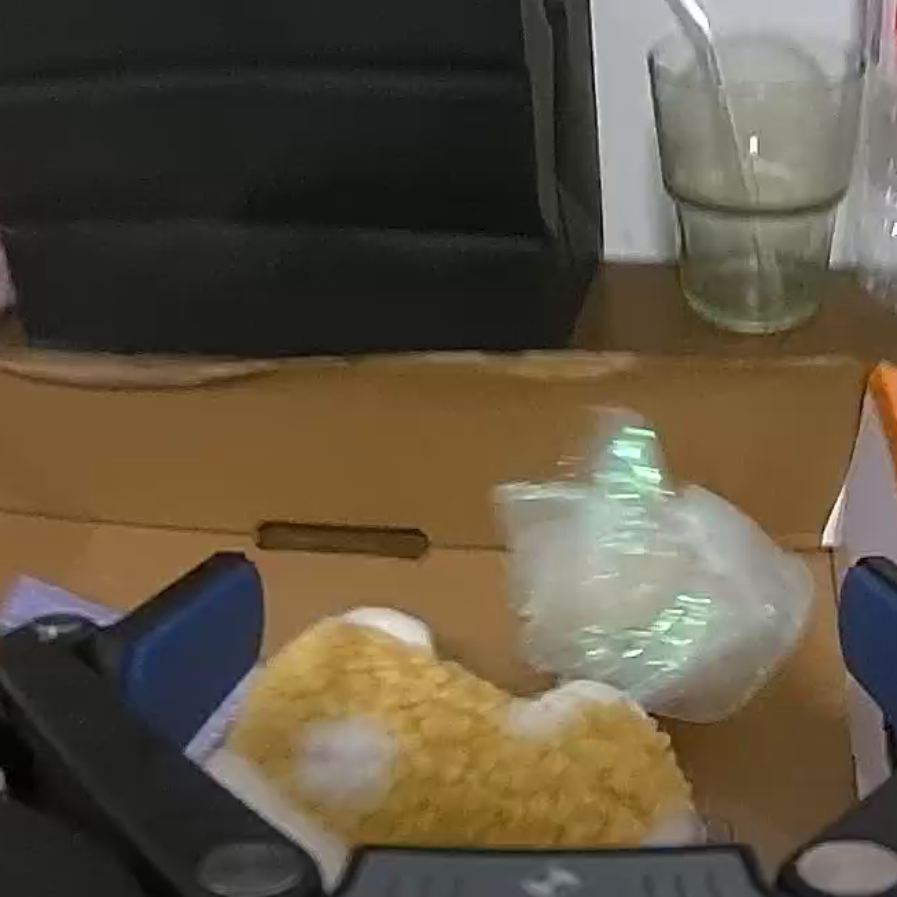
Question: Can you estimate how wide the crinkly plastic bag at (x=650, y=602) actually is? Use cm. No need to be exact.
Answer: It measures about 8 centimeters.

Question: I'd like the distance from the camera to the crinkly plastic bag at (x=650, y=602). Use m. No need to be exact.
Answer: Somewhere near 0.23 meters.

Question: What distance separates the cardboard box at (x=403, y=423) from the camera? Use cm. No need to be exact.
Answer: 29 centimeters, roughly.

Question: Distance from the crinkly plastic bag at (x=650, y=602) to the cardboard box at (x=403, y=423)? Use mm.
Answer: Around 98 millimeters, point to point.

